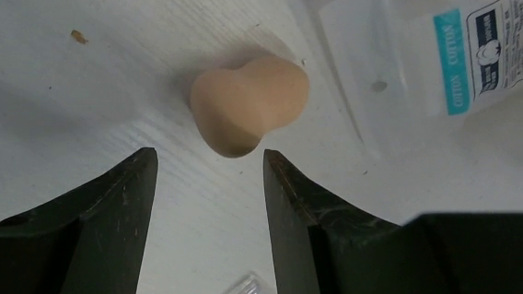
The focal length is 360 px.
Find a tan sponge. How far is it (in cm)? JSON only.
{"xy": [249, 101], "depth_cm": 14.3}
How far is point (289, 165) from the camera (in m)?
0.121
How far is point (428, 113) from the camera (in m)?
0.183
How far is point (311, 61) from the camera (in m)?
0.183
